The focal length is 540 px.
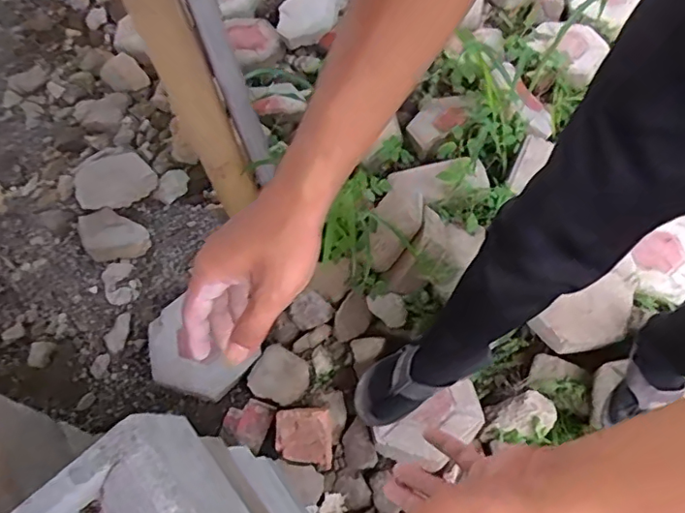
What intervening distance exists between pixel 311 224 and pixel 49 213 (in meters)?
1.07

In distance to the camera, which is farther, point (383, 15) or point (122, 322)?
point (122, 322)

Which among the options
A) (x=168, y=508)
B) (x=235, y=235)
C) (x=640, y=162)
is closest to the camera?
(x=235, y=235)

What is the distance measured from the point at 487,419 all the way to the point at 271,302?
28.99 inches

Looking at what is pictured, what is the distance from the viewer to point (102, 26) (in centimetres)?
152.8

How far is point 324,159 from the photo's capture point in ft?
1.12

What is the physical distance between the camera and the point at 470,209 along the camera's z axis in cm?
115.1

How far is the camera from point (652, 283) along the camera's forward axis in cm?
104.7

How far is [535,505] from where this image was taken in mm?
286

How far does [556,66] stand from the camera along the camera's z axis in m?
1.34

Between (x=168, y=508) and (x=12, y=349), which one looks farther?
(x=12, y=349)

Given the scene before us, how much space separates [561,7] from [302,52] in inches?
28.45

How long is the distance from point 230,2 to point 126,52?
31.6 cm

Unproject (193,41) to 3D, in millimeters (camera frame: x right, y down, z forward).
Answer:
(-222, -320, 814)

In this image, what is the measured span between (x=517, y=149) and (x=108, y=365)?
965mm

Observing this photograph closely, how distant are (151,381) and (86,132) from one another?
694 millimetres

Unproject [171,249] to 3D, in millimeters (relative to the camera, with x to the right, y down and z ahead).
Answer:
(-359, -15, 1140)

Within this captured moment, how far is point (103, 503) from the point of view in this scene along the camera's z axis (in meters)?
0.46

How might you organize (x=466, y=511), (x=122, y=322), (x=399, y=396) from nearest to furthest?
(x=466, y=511) < (x=399, y=396) < (x=122, y=322)

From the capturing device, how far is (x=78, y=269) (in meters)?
1.14

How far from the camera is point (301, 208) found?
1.126ft

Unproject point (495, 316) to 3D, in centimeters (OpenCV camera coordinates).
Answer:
(20.7, 8.1, 72.9)

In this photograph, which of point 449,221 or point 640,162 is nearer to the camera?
point 640,162
